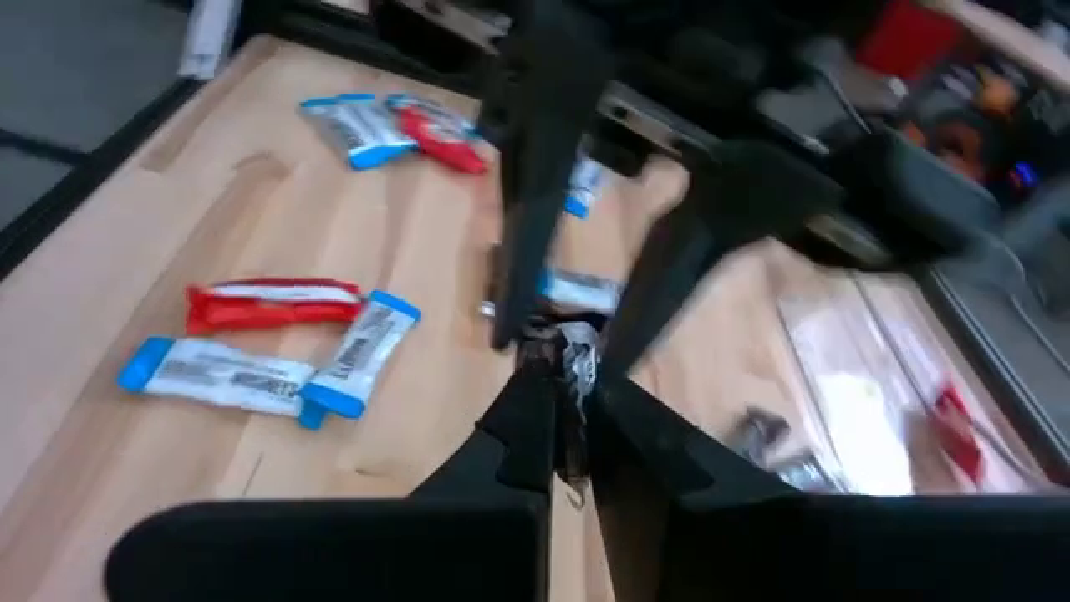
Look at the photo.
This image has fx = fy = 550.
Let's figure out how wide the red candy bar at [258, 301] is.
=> About 3 cm.
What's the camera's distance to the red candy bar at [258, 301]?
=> About 30 cm.
